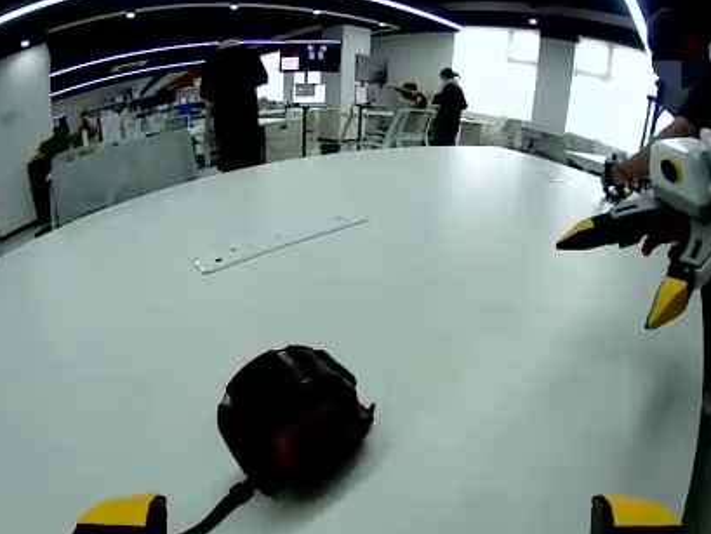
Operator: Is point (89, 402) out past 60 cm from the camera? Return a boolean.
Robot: false
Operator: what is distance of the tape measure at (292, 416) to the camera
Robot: 18 cm
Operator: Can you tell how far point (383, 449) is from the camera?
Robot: 23 cm
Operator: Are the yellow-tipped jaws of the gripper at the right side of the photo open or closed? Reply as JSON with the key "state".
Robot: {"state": "open"}
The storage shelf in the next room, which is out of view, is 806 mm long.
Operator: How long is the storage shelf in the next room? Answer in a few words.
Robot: 806 mm long
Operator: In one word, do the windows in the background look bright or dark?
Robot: Bright
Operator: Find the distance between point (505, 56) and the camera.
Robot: 453 cm
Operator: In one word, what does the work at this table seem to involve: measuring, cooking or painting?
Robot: Measuring
